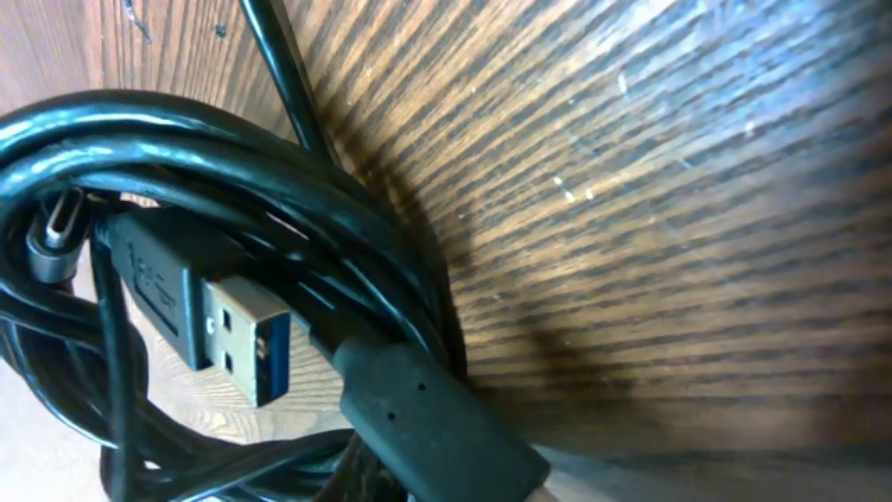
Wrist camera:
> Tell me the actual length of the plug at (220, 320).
4.5 cm
